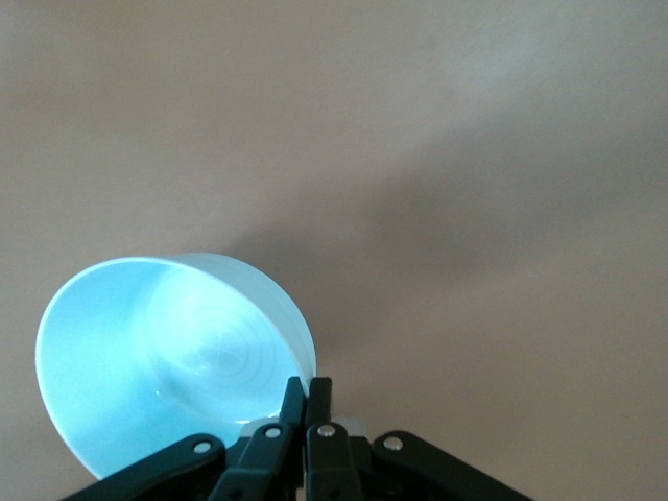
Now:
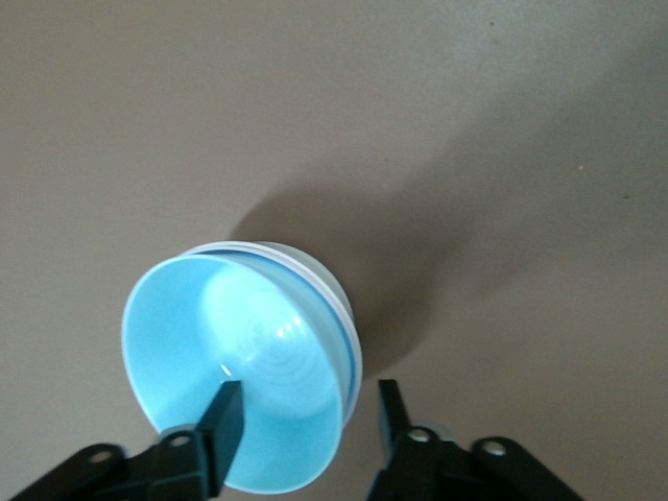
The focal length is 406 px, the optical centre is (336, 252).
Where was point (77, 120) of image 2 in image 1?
[48, 218]
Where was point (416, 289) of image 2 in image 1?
hidden
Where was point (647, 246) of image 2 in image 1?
[335, 389]
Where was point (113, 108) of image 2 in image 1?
[72, 220]
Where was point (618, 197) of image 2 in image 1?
[326, 362]
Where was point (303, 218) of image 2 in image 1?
hidden
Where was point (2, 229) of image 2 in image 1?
out of view
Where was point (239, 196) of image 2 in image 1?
hidden
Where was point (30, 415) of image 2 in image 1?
out of view
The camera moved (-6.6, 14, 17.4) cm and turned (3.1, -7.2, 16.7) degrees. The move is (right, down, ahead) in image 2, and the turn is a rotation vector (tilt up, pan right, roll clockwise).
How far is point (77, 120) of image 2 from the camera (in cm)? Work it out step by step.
Same point in image 1: (48, 218)
Lens distortion: small
Without the rotation = (48, 218) rotated by (-3.1, 7.2, -16.7) degrees = (123, 312)
Disparity in y = 312 - 120 = 192 px
Pixels from centre = 312 - 252 = 60 px
Depth = (focal length × move down - pixels from centre × move ahead) / disparity = (406 × 14 - 60 × 17.4) / 192 = (5684 - 1044) / 192 = 4640 / 192 = 24.2 cm
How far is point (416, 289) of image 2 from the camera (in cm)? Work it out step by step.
Same point in image 1: hidden, so can't triangulate
Depth by eye ≈ 22.3 cm
